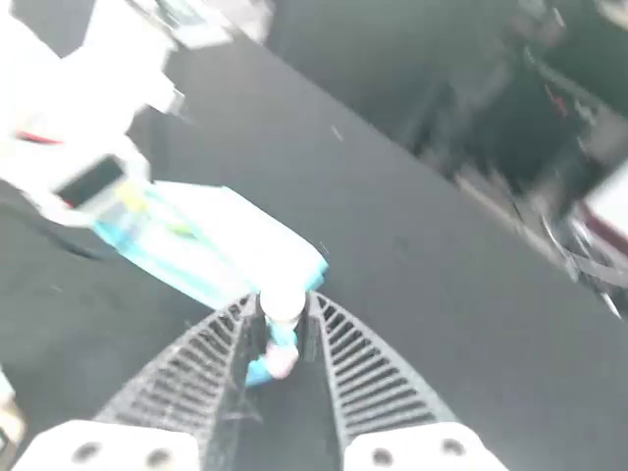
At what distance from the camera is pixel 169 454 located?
7.4 cm

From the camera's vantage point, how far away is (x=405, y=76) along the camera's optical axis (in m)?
0.83

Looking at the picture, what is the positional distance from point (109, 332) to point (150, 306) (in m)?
0.04

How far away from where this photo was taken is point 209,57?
22.59 inches

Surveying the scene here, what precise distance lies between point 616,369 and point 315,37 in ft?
2.31

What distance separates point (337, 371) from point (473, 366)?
0.34 m

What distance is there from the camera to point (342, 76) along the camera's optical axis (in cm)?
86.8

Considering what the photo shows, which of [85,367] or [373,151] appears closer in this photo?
[85,367]

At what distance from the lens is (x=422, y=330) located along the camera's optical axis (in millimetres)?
410

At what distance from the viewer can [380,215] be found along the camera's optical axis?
47.8 centimetres

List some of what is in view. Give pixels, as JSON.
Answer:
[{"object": "pouch", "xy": [226, 246]}]

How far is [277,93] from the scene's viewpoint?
0.56 m

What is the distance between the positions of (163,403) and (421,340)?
0.35 meters

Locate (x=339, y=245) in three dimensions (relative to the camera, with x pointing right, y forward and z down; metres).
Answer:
(0.031, 0.445, 0.016)

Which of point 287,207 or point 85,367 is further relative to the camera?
point 287,207

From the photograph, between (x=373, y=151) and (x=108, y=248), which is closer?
(x=108, y=248)

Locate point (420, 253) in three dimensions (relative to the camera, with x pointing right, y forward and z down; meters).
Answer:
(0.115, 0.459, 0.025)

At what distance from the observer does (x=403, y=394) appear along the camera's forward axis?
8.9 centimetres
